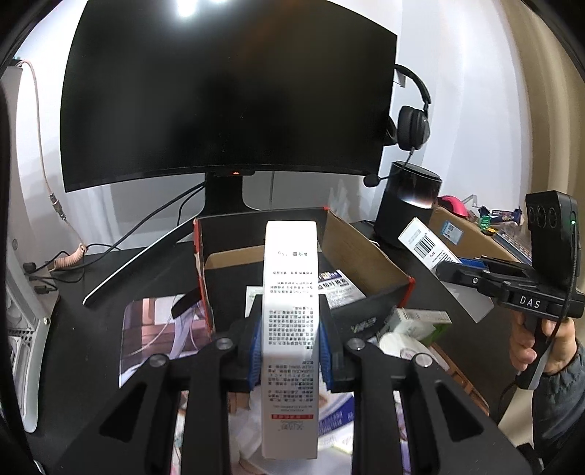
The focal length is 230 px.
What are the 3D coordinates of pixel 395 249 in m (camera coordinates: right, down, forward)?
(0.263, 0.013, 0.524)

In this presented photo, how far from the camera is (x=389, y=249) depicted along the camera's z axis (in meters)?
0.52

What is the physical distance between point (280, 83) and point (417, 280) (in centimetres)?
45.6

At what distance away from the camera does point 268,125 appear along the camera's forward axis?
12.79 inches

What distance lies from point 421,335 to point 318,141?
35.9 centimetres

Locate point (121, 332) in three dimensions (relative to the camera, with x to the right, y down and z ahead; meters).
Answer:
(-0.239, 0.126, 0.234)

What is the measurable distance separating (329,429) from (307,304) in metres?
0.11

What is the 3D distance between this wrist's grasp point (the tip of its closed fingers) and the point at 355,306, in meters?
0.10

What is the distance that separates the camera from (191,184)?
1.700 feet

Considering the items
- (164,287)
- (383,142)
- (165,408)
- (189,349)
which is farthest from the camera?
(383,142)

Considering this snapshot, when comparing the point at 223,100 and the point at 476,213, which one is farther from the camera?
the point at 476,213

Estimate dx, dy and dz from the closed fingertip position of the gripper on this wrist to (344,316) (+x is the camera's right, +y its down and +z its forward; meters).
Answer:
(0.053, 0.037, 0.077)

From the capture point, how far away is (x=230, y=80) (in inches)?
10.25

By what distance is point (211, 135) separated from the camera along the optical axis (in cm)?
29.6

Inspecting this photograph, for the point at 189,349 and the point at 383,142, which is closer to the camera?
the point at 189,349

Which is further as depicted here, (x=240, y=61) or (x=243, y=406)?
(x=240, y=61)

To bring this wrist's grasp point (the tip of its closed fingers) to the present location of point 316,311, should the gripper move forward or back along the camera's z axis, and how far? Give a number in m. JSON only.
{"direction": "back", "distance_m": 0.026}

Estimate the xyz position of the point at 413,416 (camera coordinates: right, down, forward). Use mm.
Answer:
(40, 57, 49)

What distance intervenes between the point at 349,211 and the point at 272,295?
0.74 metres

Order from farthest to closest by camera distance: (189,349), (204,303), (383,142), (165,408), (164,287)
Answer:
1. (383,142)
2. (164,287)
3. (189,349)
4. (204,303)
5. (165,408)

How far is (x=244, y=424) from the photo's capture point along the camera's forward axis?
6.20 inches

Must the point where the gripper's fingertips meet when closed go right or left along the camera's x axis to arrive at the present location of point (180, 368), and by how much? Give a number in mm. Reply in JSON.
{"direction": "left", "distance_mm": 41}

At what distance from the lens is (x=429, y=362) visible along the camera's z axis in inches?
2.44

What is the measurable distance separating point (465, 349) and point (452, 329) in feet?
0.17

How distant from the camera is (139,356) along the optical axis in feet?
0.69

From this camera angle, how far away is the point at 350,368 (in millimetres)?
70

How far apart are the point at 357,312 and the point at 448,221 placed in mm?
514
